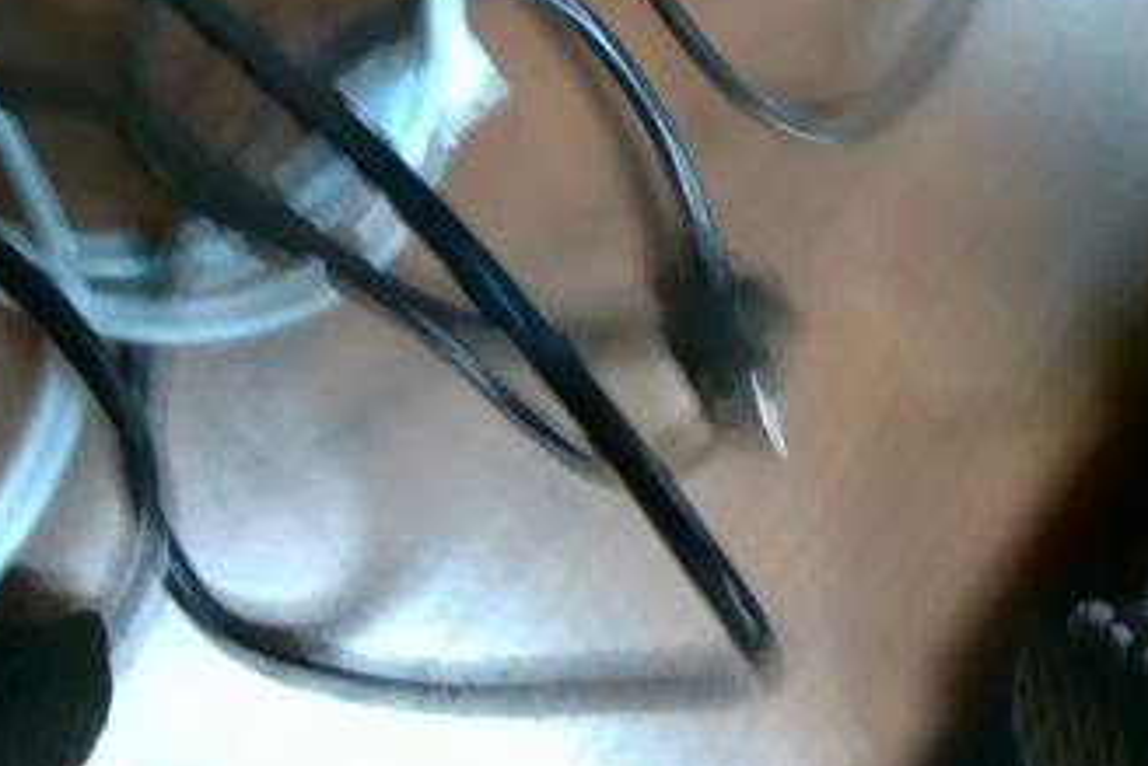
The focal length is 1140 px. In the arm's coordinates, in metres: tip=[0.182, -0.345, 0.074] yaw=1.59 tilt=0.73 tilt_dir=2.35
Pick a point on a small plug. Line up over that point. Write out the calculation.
Small plug: at (722, 309)
Where the gripper would land: (250, 508)
Gap right in the image ~ 0.088 m
Gap up in the image ~ 0.029 m
Image right, in the arm's axes = (cos(yaw), sin(yaw)) = (cos(1.59), sin(1.59)) = (-0.019, 1.000)
Image up, in the arm's axes = (-sin(yaw), cos(yaw)) = (-1.000, -0.019)
Move = gap right * image right + gap up * image up = 0.088 * (-0.019, 1.000) + 0.029 * (-1.000, -0.019) = (-0.031, 0.087) m
Goal = tip + move = (0.182, -0.345) + (-0.031, 0.087) = (0.151, -0.258) m
Length of the move = sqrt((-0.031)**2 + 0.087**2) = 0.092 m
Lined up before moving (within 0.02 m)? 0.092 >= 0.02, so no
